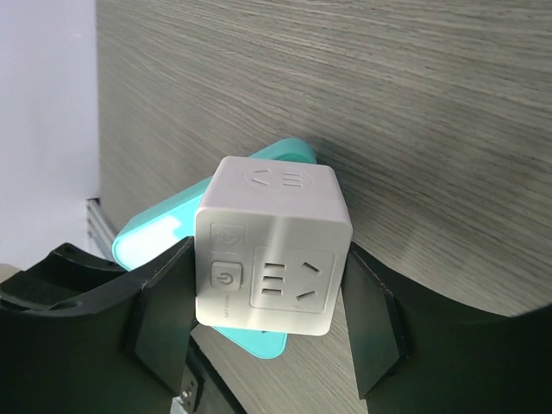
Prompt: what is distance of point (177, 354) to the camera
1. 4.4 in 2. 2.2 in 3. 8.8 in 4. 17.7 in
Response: 1

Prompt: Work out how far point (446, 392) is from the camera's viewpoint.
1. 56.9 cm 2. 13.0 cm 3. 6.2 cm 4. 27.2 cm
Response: 3

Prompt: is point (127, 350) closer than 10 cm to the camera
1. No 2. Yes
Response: 2

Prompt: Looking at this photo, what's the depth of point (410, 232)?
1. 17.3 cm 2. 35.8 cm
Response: 1

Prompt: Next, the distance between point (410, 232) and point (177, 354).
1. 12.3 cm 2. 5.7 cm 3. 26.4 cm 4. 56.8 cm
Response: 1

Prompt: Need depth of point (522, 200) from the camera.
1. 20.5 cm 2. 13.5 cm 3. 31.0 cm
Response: 2

